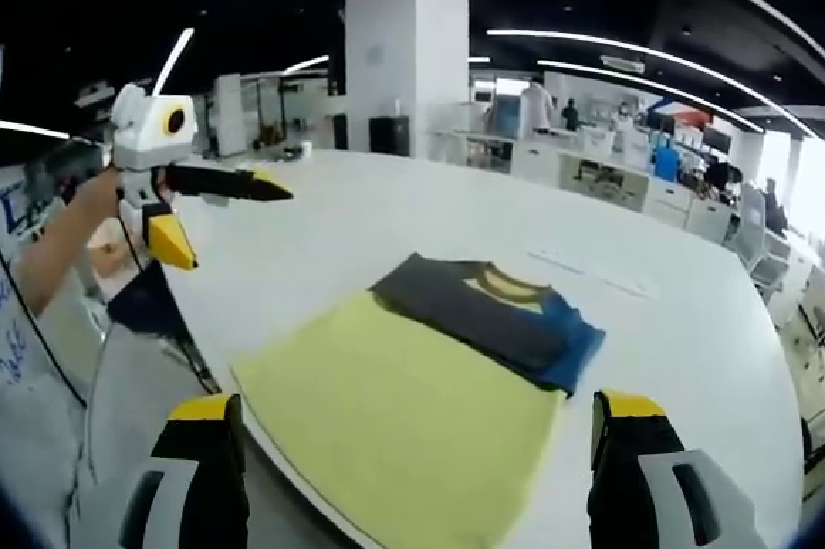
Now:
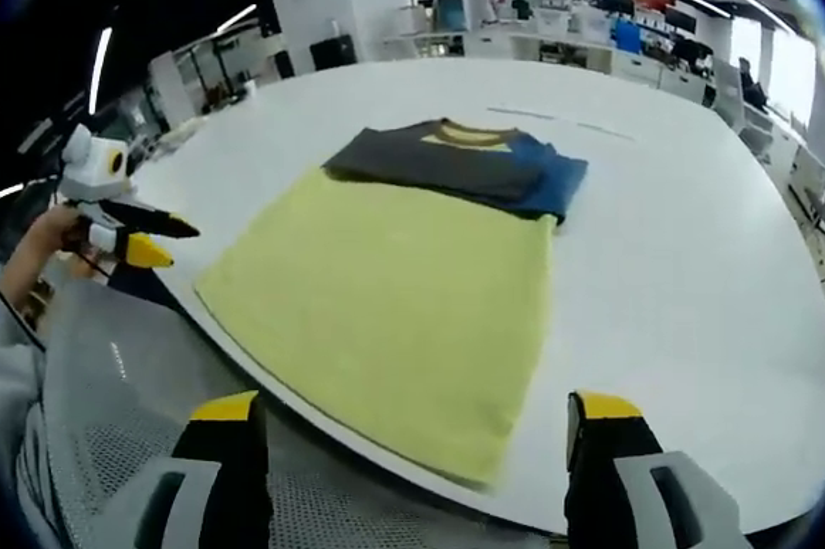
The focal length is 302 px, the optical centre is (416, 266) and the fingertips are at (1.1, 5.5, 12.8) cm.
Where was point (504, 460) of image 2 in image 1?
out of view
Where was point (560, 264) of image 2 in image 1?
[559, 438]
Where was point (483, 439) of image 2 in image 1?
out of view
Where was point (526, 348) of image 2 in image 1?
[515, 501]
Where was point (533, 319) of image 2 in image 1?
[526, 481]
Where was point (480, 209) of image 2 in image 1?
[503, 372]
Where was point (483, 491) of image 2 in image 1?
out of view
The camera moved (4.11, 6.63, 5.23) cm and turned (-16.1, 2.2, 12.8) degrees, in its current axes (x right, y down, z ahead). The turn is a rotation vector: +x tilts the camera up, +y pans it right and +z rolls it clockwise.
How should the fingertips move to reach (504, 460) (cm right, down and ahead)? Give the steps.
In image 1: out of view, so can't triangulate
Depth by eye ≈ 15.2 cm
Right of the camera ≈ 5.4 cm
Down from the camera ≈ 12.0 cm
Offset = (right, down, depth) - fingertips = (5.4, 12.0, 15.2) - (1.1, 5.5, 12.8) = (4.3, 6.5, 2.4) cm
Between the fingers? no
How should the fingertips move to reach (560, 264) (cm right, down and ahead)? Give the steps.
In image 1: (559, 438)
Lens distortion: too large to triangulate
Depth by eye ≈ 24.8 cm
Right of the camera ≈ 12.8 cm
Down from the camera ≈ -0.2 cm
Offset = (right, down, depth) - fingertips = (12.8, -0.2, 24.8) - (1.1, 5.5, 12.8) = (11.7, -5.7, 12.0) cm
Between the fingers? no
